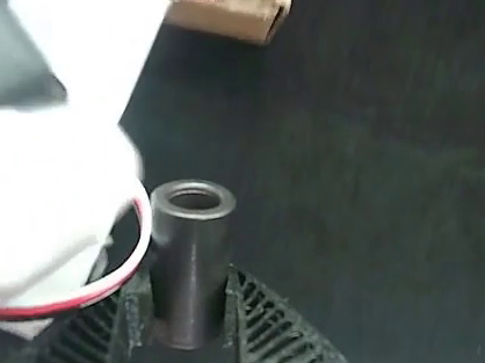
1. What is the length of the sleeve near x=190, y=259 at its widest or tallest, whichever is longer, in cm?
4.2 centimeters
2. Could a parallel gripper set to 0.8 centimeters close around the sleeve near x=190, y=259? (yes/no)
No
